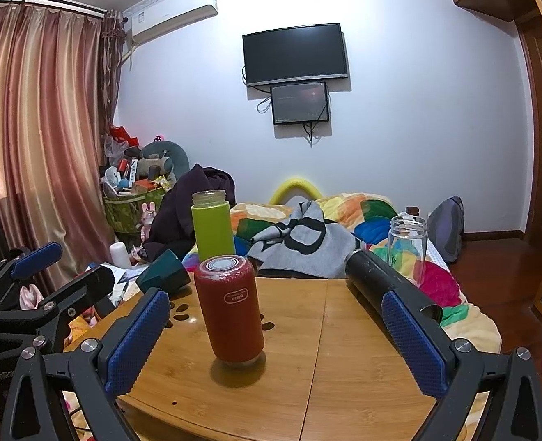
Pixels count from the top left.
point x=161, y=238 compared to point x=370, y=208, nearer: Point x=370, y=208
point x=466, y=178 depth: 156.3 centimeters
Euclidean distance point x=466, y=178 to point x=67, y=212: 309.3 centimeters
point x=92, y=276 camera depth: 11.9 centimeters
